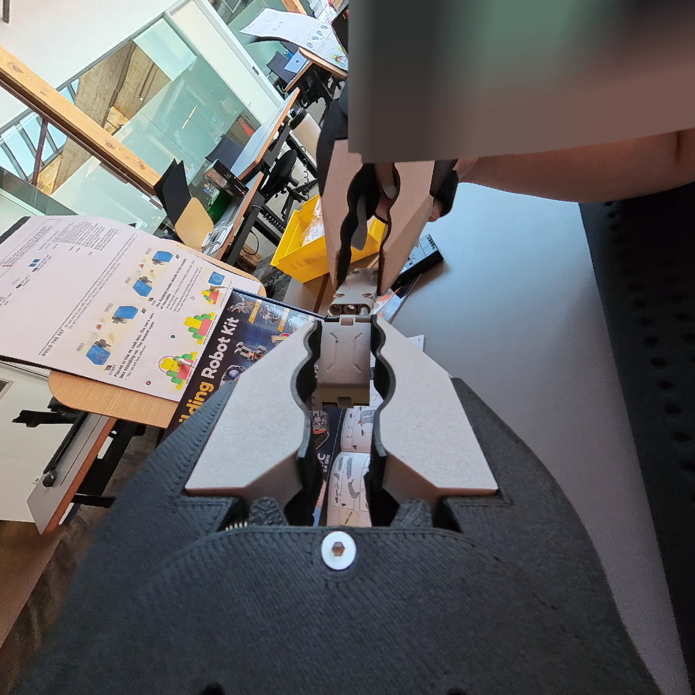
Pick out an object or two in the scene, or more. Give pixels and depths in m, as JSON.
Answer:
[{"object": "short grey motor-like block", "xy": [343, 361], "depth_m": 0.134}, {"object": "longer grey housing", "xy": [351, 297], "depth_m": 0.165}, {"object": "instruction sheet", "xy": [94, 293], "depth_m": 0.455}]

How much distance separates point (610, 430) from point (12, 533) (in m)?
6.080

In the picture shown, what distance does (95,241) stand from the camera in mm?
493

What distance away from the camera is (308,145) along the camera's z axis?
0.912 metres

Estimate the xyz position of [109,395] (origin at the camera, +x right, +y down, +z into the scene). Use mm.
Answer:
(-340, 69, 416)

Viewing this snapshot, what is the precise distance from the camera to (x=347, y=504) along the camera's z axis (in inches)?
15.31

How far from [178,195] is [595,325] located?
204.7cm

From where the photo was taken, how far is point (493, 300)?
1.344 ft

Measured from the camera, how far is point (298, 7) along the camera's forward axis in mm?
4560

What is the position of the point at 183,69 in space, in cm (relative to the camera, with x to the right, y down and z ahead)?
(-256.8, -434.6, 456.1)

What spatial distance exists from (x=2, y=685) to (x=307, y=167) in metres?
5.382

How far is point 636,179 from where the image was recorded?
0.285 meters

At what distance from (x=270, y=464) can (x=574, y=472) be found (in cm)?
31.6

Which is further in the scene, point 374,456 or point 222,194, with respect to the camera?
point 222,194

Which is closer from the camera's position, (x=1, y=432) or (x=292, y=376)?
(x=292, y=376)

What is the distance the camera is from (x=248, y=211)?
86.35 inches

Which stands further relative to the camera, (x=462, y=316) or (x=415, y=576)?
(x=462, y=316)

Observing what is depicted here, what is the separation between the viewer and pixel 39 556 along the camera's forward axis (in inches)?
130.28
